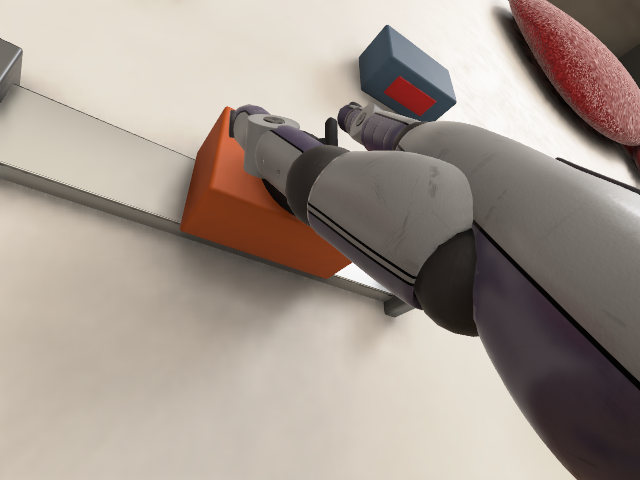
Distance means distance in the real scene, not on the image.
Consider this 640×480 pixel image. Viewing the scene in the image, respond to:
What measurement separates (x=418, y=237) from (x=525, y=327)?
0.028 m

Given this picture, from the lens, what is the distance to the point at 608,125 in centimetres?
94.9

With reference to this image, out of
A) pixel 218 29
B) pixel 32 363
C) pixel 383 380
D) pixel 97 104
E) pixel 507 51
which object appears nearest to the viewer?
pixel 32 363

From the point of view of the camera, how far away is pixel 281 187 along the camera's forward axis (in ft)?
0.415

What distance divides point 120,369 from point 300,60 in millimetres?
323

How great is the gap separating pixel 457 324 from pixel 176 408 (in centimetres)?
16.0

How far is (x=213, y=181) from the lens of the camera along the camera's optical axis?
0.640ft

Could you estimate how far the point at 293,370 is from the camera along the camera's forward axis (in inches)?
9.42

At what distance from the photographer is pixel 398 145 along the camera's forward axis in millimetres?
128

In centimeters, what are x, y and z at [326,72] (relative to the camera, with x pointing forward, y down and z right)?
(41.7, -17.1, 0.7)

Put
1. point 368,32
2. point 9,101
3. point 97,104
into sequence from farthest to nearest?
point 368,32 → point 97,104 → point 9,101

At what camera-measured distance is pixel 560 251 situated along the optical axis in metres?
0.061

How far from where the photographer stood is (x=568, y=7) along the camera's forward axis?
384.0 centimetres

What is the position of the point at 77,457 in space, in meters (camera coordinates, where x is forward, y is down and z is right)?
(0.164, 0.087, -0.098)

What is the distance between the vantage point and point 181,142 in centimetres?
26.8

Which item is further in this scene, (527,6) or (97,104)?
(527,6)

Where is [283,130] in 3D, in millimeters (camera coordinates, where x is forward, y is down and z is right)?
(134, -36, -12)

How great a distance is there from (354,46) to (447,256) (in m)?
0.463

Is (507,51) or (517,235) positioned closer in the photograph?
(517,235)

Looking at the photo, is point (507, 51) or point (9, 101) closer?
point (9, 101)

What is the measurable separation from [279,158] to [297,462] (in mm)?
169

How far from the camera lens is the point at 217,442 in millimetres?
197

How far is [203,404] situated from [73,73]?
206 millimetres
